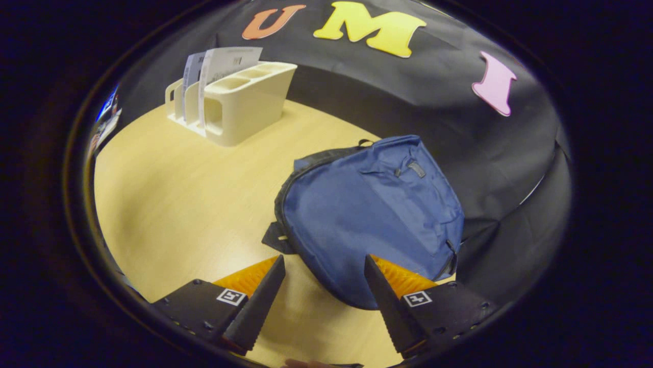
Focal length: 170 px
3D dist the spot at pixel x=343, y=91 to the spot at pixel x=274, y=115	0.26 m
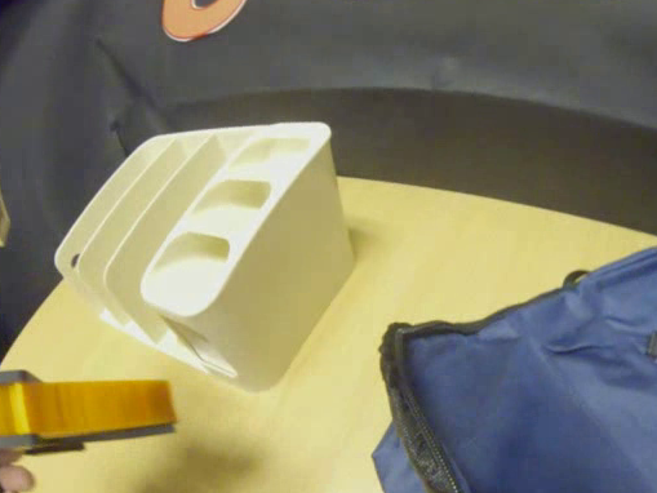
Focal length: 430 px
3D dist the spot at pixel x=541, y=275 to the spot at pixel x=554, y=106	0.22 m
